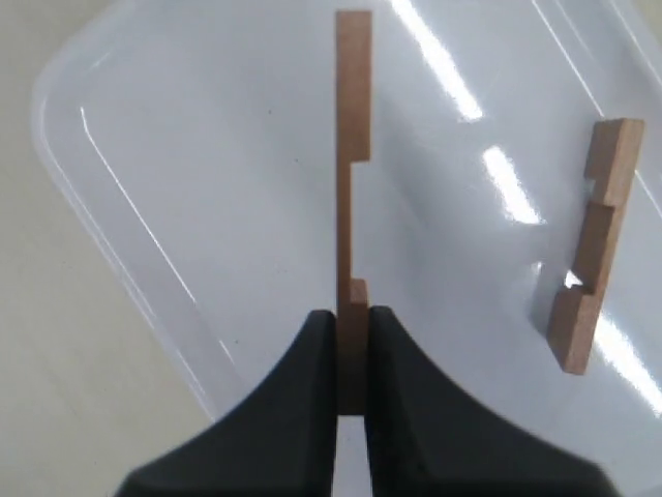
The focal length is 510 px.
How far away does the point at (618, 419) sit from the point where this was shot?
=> About 18 cm
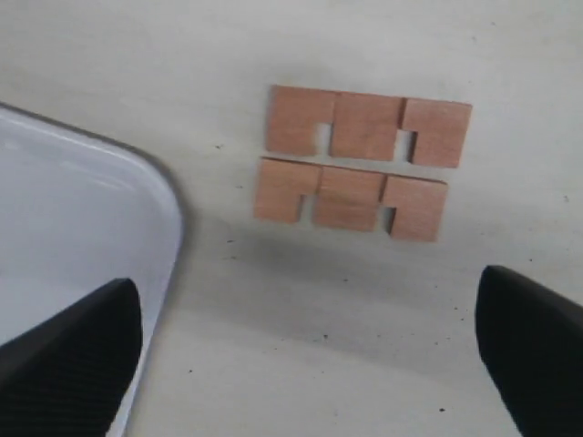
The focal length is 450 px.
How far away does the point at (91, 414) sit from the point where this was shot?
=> About 9 cm
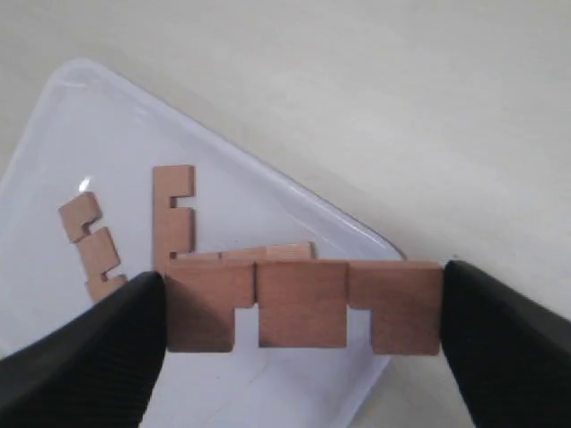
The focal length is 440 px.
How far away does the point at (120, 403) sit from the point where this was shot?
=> About 9 cm
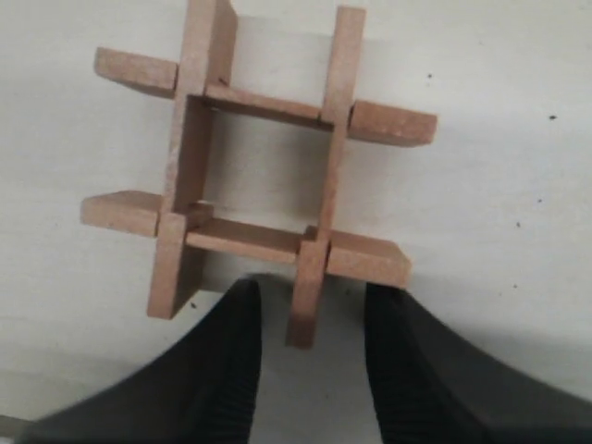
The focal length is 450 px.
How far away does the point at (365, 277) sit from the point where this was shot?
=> About 10 cm
